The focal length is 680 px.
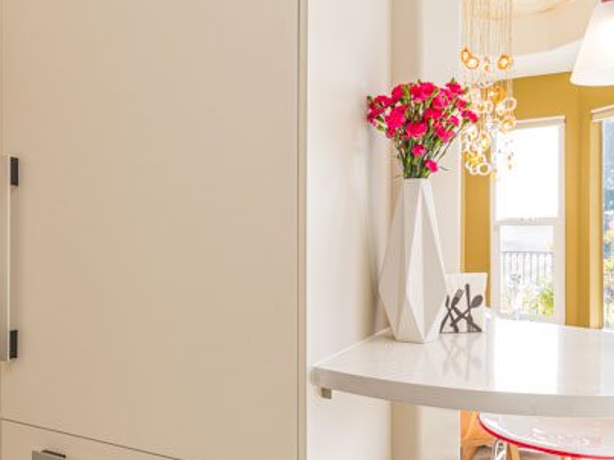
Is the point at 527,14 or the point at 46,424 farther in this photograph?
the point at 527,14

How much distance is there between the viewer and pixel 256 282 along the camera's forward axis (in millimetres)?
1435

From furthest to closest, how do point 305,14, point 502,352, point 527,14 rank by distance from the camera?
point 527,14
point 502,352
point 305,14

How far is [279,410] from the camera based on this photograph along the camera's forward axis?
1.40 m

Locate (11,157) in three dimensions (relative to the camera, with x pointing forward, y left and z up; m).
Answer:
(1.83, 0.83, 0.20)

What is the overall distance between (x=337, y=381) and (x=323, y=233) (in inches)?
12.4

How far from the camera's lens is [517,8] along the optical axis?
5.43 meters

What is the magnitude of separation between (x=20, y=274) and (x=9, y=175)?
0.28m

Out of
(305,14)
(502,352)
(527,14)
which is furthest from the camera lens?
(527,14)

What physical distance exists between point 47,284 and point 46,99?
1.64 feet

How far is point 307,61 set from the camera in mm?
1393

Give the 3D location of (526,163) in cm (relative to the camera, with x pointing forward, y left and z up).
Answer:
(632, -193, 58)

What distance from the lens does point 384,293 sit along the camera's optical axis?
1775 mm

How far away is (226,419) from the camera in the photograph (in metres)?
1.47

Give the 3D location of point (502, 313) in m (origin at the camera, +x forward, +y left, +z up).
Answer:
(6.42, -1.76, -0.77)

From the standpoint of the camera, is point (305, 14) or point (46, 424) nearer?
point (305, 14)

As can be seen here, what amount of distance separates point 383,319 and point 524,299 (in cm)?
470

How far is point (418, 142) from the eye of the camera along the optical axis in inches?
68.8

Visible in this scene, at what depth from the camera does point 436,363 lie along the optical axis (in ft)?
4.83

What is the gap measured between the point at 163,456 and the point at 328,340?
18.9 inches

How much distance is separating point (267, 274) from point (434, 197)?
82 centimetres

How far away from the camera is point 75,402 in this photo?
1705 mm

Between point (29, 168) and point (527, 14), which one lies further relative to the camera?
point (527, 14)
